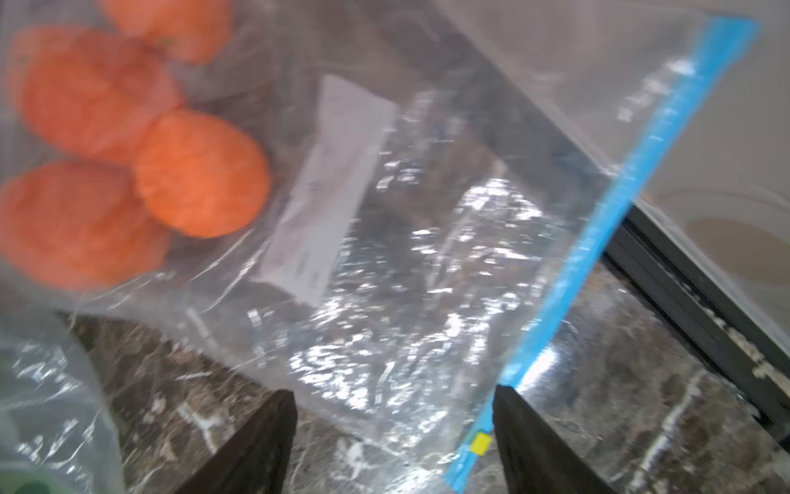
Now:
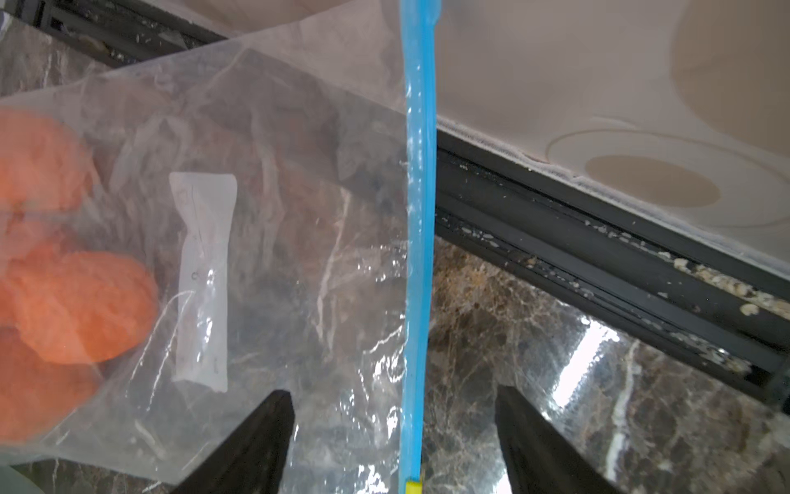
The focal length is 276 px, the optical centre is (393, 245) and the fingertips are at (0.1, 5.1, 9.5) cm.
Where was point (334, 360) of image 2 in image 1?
[437, 310]
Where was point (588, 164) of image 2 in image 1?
[693, 220]
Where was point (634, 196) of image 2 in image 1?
[708, 259]
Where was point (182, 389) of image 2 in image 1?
[259, 292]
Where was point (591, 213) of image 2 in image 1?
[670, 259]
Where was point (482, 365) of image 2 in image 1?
[573, 353]
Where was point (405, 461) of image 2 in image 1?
[483, 415]
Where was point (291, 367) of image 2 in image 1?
[390, 304]
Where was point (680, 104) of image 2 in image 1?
out of view
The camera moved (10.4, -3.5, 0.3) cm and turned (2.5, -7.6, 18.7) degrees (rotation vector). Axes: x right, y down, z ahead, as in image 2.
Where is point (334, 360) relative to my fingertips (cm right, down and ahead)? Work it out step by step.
Same point in image 1: (437, 310)
Lens distortion: small
Without the rotation = (437, 310) rotated by (-2.5, 7.6, -18.7) degrees = (497, 301)
Shift in x = 497 - 334 = 163 px
Pixels from centre = 497 - 393 = 104 px
Depth = (focal length * move right - pixels from centre * move ahead) / shift = (276 * 10.4 - 104 * 0.3) / 163 = (2870.4 - 31.2) / 163 = 2839.2 / 163 = 17.4 cm
Right of the camera: about -3.8 cm
Down from the camera: about 6.8 cm
From the fingertips = (right, down, depth) - fingertips = (-3.8, 6.8, 17.4) - (0.1, 5.1, 9.5) = (-3.9, 1.7, 7.9) cm
Between the fingers? no
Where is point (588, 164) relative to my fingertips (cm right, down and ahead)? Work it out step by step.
Same point in image 1: (693, 220)
Lens distortion: small
Without the rotation = (693, 220) rotated by (-2.5, 7.6, -18.7) degrees = (754, 112)
Shift in x = 754 - 588 = 166 px
Pixels from centre = 754 - 393 = 361 px
Depth = (focal length * move right - pixels from centre * move ahead) / shift = (276 * 10.4 - 361 * 0.3) / 166 = (2870.4 - 108.3) / 166 = 2762.1 / 166 = 16.6 cm
Right of the camera: about 11.7 cm
Down from the camera: about -4.5 cm
From the fingertips = (right, down, depth) - fingertips = (11.7, -4.5, 16.6) - (0.1, 5.1, 9.5) = (11.6, -9.6, 7.1) cm
Between the fingers? no
